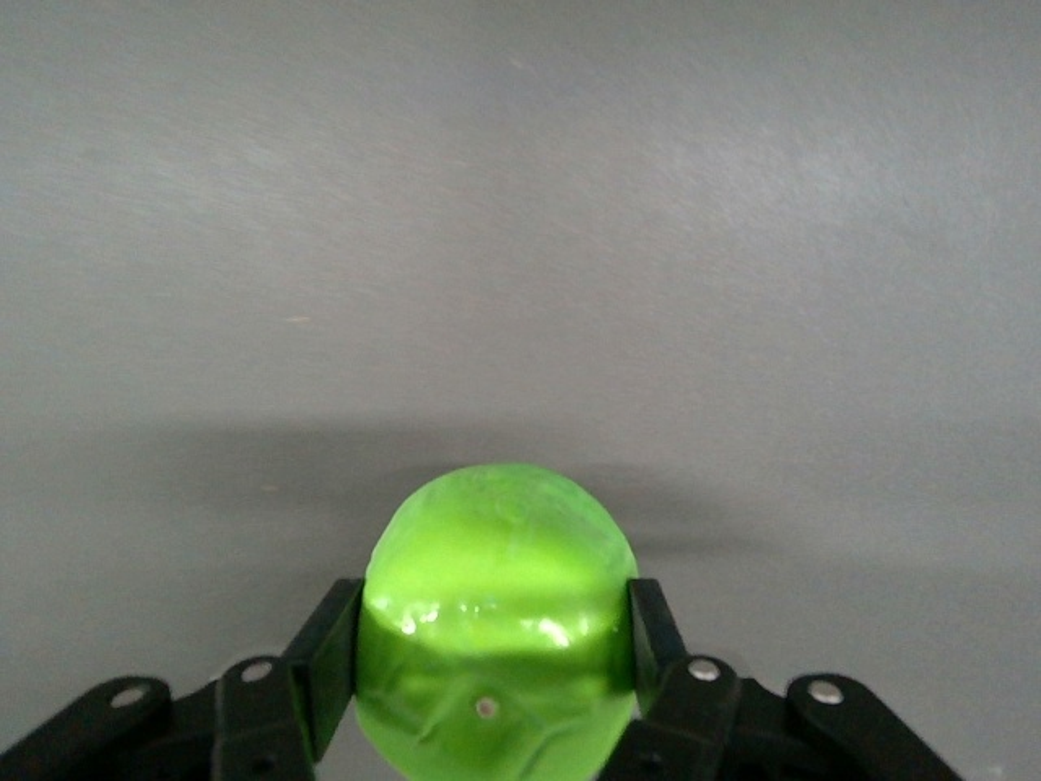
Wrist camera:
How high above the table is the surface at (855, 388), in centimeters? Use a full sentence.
The surface at (855, 388) is 0.0 centimeters above the table.
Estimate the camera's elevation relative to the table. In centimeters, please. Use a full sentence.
The lens's height over the table is 21.7 centimeters.
